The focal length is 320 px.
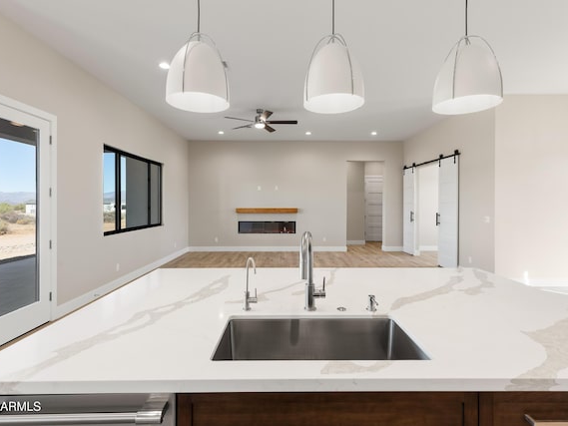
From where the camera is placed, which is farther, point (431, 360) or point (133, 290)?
point (133, 290)

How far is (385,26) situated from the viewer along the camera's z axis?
2.93m

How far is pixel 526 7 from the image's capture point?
8.53ft

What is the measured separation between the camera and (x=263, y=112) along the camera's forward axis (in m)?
5.47

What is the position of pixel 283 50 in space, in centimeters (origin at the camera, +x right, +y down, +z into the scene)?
(-1, -177, 343)

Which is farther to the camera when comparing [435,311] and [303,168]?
[303,168]

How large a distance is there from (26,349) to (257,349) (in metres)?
0.70

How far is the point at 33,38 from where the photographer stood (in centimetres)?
314

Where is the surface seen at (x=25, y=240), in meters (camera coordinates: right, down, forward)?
(-2.49, 0.27, 3.08)

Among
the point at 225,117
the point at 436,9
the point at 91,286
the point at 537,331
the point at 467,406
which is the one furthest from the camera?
the point at 225,117

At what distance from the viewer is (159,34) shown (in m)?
3.08

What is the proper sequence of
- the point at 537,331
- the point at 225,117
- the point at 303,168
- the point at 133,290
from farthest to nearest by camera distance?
the point at 303,168
the point at 225,117
the point at 133,290
the point at 537,331

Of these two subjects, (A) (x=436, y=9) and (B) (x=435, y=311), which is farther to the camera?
(A) (x=436, y=9)

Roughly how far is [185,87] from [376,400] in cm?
118

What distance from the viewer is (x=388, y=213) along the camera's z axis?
8319 mm

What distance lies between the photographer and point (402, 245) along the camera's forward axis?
326 inches

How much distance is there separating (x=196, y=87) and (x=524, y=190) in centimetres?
517

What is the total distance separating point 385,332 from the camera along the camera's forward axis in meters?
1.19

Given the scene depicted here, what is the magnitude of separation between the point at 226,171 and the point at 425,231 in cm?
558

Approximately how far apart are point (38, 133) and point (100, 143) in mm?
1111

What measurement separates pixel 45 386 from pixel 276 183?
7.64 metres

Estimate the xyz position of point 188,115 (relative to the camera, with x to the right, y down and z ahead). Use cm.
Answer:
(-178, -182, 591)

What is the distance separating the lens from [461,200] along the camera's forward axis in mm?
5470
